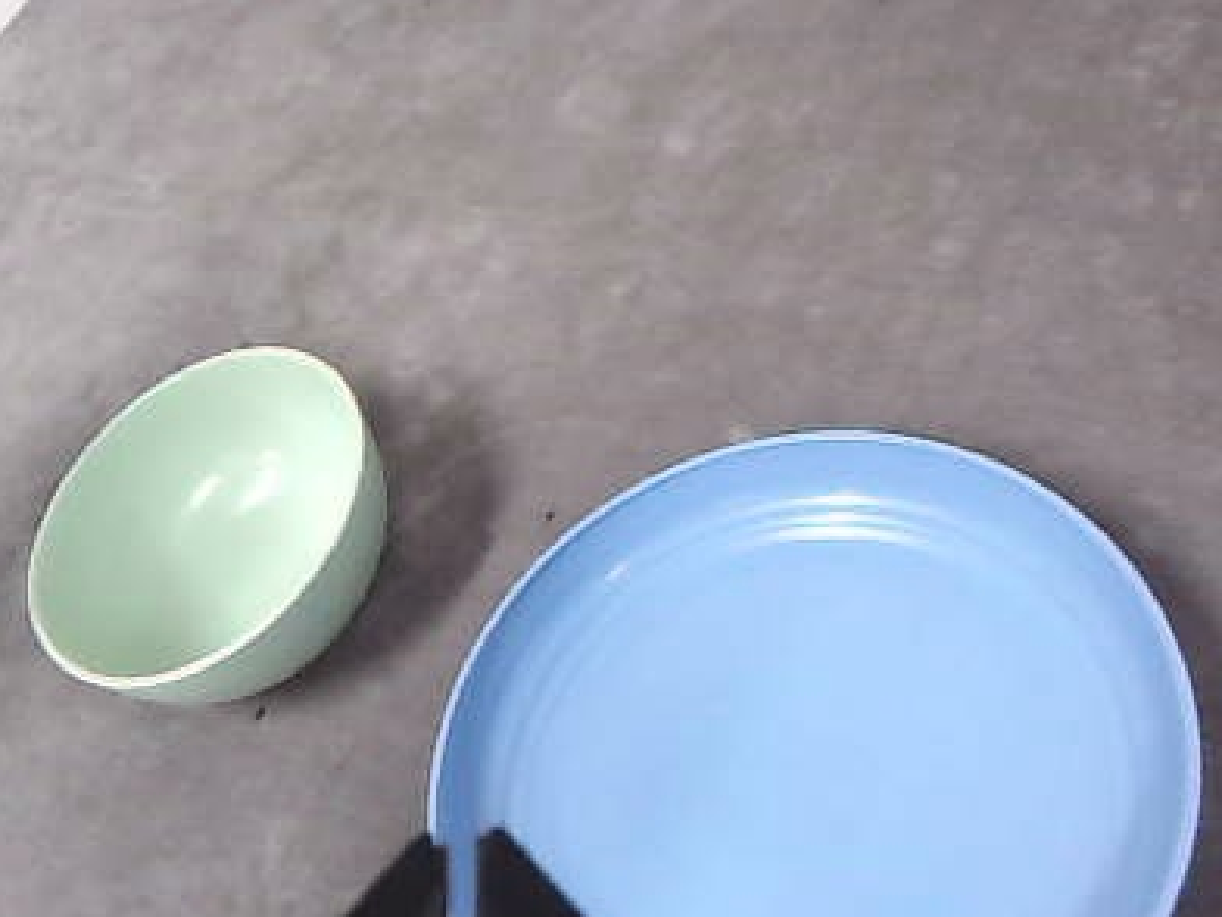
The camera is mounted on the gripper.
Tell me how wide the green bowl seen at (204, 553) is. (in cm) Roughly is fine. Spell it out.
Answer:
Thirteen centimetres
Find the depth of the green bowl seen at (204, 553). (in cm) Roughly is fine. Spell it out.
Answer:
Fifty-four centimetres
